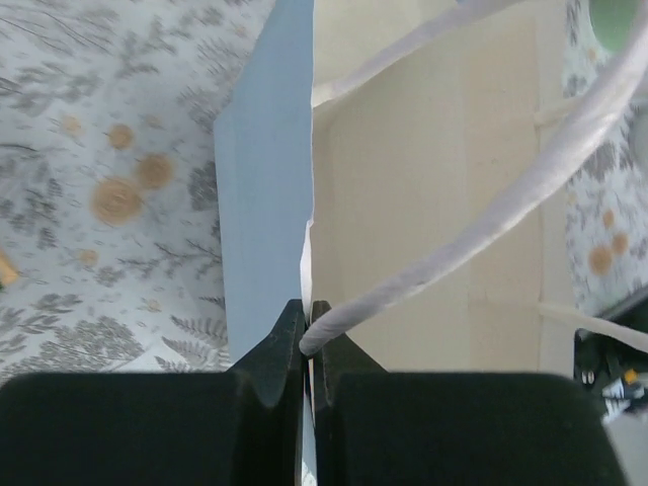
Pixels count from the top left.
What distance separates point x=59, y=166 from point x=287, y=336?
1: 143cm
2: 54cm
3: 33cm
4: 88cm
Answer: 3
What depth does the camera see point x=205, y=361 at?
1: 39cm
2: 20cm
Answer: 1
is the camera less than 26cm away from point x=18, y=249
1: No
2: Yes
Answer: 1
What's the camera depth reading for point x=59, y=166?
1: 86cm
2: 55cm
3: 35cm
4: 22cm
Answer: 3
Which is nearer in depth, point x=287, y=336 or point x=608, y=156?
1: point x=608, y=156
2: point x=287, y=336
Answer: 2
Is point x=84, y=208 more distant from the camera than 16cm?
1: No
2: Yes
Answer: 2
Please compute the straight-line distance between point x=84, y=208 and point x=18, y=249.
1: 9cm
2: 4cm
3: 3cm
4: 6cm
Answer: 4
